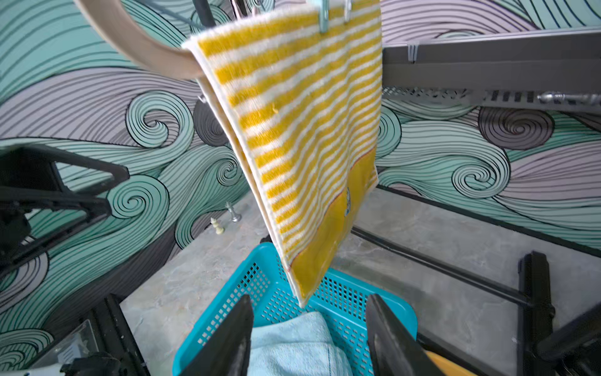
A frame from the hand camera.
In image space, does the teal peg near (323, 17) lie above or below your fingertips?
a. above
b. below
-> a
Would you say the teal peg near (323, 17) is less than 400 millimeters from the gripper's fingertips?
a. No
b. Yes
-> b
